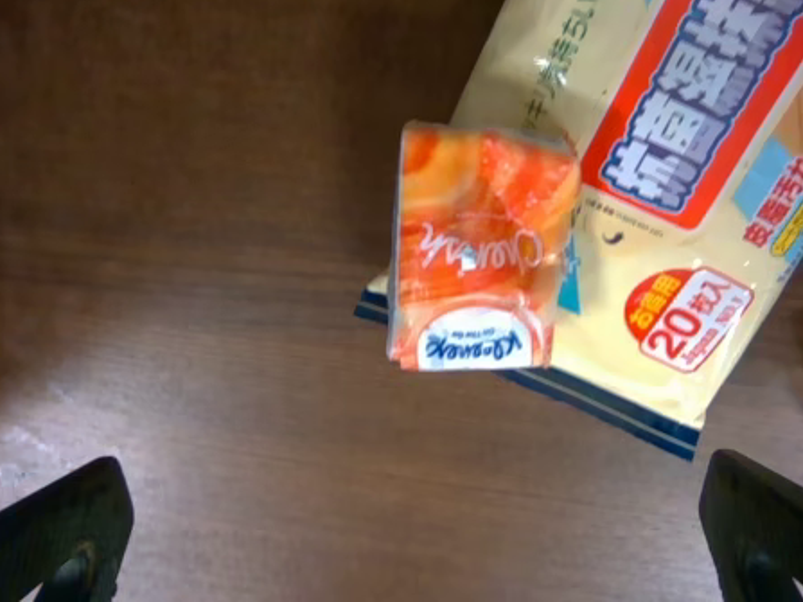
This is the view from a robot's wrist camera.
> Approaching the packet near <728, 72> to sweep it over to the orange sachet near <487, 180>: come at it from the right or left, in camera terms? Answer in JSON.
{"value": "right"}
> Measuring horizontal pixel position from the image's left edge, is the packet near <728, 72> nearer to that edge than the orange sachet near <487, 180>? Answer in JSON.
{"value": "no"}
